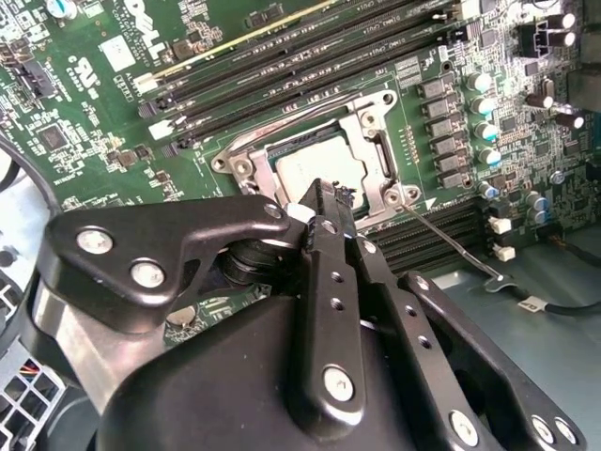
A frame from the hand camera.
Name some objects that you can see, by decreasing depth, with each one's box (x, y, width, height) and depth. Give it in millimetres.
1. silver cylindrical capacitor: [527, 209, 21, 16], 214 mm
2. silver cylindrical capacitor: [526, 192, 22, 19], 210 mm
3. silver cylindrical capacitor: [478, 182, 22, 18], 206 mm
4. silver cylindrical capacitor: [478, 148, 24, 18], 197 mm
5. silver cylindrical capacitor: [474, 121, 25, 21], 190 mm
6. silver cylindrical capacitor: [554, 113, 31, 17], 189 mm
7. silver cylindrical capacitor: [525, 93, 29, 16], 188 mm
8. black memory slot: [175, 33, 270, 115], 188 mm
9. green motherboard: [0, 0, 595, 271], 186 mm
10. silver cylindrical capacitor: [470, 97, 27, 19], 185 mm
11. silver cylindrical capacitor: [467, 72, 26, 21], 180 mm
12. black memory slot: [162, 0, 256, 89], 174 mm
13. black memory slot: [155, 8, 277, 101], 172 mm
14. silver cylindrical capacitor: [545, 13, 32, 16], 165 mm

